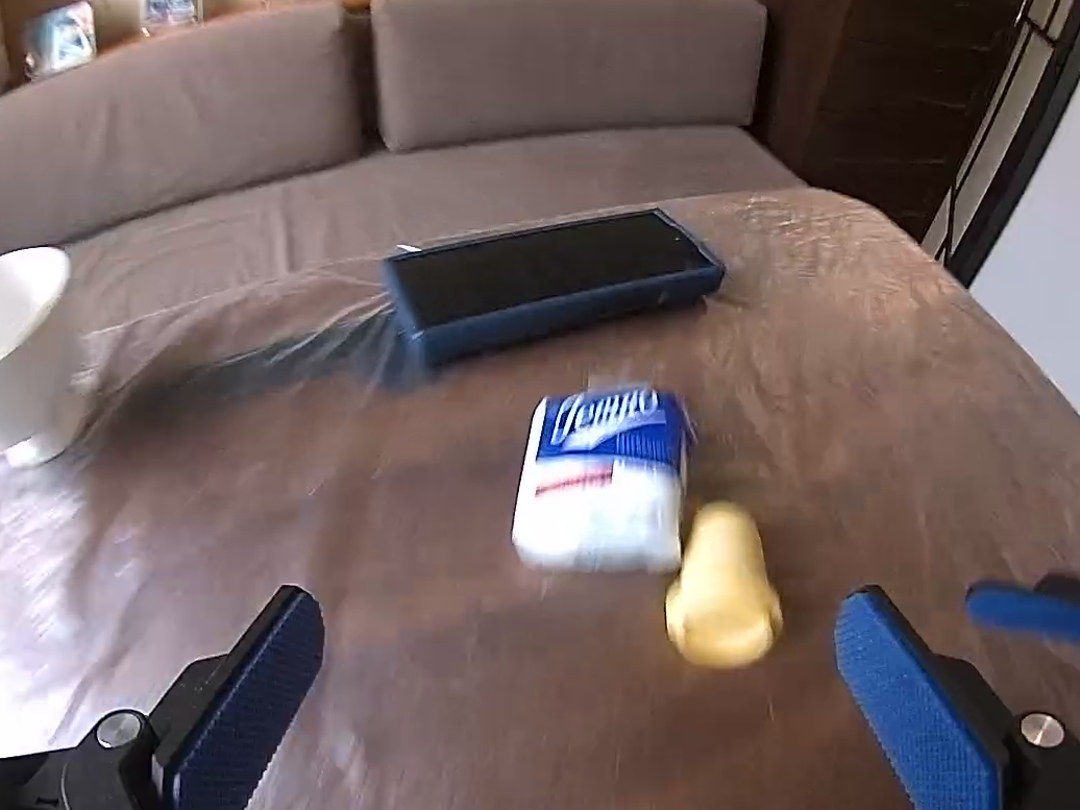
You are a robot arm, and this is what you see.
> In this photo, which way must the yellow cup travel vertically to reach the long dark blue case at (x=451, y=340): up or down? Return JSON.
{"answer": "up"}
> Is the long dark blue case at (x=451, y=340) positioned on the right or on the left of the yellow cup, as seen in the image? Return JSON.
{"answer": "left"}
